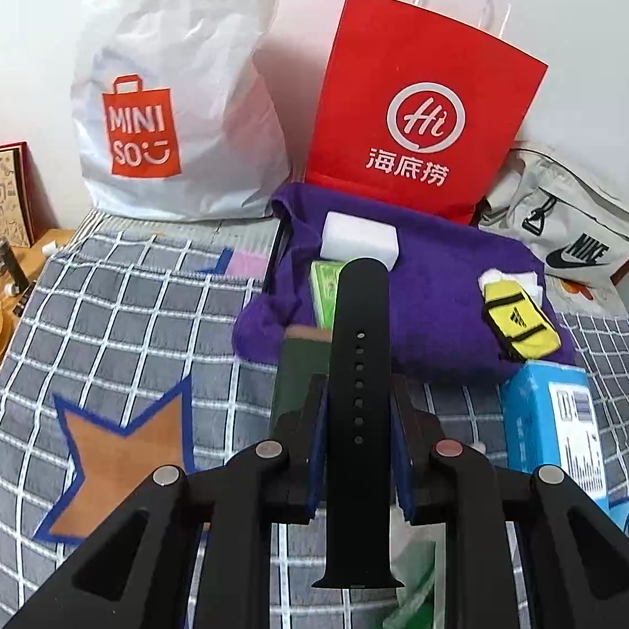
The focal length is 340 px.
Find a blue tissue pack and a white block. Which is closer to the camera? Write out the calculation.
Blue tissue pack: at (549, 419), depth ~ 24.1 cm
White block: at (348, 238), depth ~ 34.4 cm
Compare the depths: 24.1 < 34.4
Closer to the camera: blue tissue pack
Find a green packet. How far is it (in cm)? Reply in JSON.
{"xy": [323, 272], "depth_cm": 30.7}
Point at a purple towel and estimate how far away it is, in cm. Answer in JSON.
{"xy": [439, 332], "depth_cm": 33.8}
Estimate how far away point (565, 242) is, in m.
0.423
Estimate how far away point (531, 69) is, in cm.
26.5
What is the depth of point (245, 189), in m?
0.328
